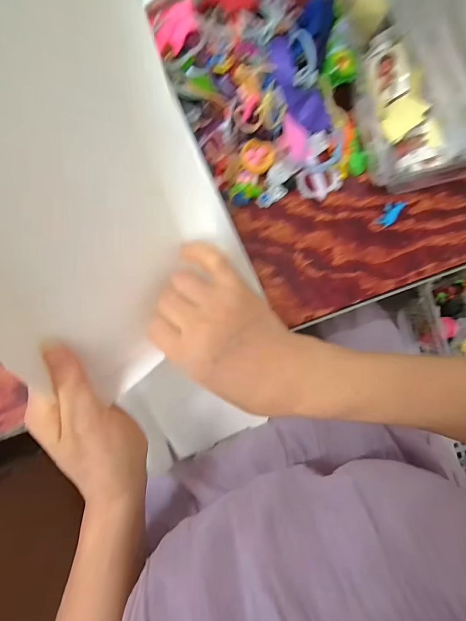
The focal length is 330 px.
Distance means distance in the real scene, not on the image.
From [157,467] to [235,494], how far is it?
0.141m

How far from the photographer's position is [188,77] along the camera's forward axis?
31.6cm

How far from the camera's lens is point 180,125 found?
0.301m

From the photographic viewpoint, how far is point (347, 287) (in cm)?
35.8

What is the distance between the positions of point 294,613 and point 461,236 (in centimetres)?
37.4

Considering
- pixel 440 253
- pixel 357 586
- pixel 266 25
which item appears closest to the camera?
pixel 357 586

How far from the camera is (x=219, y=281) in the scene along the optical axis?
230 mm

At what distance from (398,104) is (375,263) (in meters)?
0.150

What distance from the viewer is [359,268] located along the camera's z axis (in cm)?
35.9

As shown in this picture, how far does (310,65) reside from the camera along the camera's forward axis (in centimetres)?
31.1

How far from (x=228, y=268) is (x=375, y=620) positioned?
20.4cm

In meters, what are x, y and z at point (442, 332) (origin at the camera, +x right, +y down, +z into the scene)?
(0.350, 0.036, 0.556)

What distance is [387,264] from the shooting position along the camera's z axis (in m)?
0.360

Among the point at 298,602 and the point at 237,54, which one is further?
the point at 237,54

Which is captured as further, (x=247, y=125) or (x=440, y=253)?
(x=440, y=253)

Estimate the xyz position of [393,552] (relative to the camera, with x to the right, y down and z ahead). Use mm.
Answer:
(84, 127, 175)

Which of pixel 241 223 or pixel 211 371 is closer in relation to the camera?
pixel 211 371

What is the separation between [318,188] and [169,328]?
0.227 meters

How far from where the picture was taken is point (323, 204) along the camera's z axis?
1.170 feet

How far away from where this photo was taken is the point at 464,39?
0.249m

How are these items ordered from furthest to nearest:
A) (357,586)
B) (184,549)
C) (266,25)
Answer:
(266,25), (184,549), (357,586)

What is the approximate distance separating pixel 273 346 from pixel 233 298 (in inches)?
1.67

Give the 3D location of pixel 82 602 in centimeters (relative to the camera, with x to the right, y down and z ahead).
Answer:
(-11.1, 21.7, 24.8)
